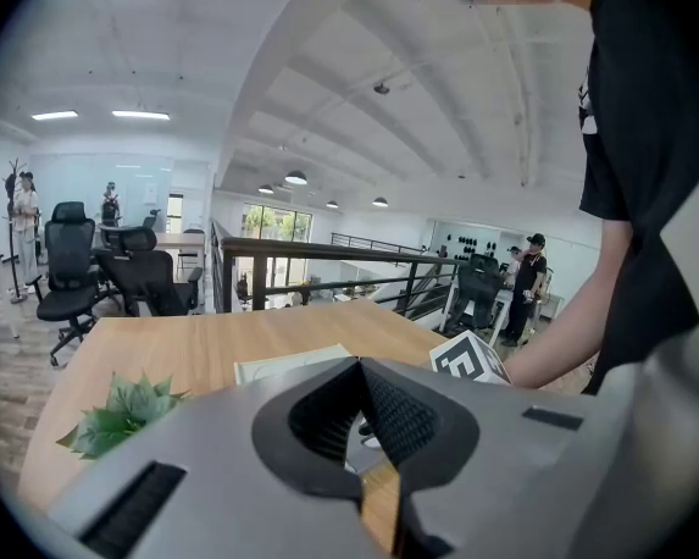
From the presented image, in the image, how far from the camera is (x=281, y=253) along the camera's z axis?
84.8 centimetres

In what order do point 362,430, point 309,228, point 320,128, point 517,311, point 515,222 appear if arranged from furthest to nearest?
point 309,228 > point 515,222 > point 320,128 > point 517,311 > point 362,430

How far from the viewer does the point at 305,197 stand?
20.432 ft

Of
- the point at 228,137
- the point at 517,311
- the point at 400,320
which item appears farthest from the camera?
the point at 517,311

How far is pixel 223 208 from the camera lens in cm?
525.7

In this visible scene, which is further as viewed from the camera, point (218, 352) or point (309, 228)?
point (309, 228)

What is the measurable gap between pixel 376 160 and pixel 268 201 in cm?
381.5

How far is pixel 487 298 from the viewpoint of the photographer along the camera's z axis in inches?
67.38

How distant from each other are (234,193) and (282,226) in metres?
1.97

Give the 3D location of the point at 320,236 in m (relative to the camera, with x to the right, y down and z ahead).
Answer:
(-1.102, -1.612, 6.734)

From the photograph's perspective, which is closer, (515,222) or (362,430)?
(362,430)

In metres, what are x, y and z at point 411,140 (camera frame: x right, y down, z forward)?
(1.529, -3.466, 3.766)

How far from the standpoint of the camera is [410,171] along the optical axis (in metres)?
5.42

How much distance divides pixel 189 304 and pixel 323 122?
457.9 cm

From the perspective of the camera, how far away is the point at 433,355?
0.21 m

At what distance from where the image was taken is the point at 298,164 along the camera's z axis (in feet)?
17.41

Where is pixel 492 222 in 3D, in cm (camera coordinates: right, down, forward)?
(436.1, -170.8, 459.2)

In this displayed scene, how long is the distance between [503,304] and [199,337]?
9.547 feet

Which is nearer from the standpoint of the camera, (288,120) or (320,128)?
(288,120)

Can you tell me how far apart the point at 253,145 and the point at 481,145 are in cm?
598.2

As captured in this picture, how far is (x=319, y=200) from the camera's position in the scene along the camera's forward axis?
6468 mm

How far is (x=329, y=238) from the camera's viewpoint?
6.92 metres

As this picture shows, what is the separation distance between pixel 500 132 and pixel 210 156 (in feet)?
21.46
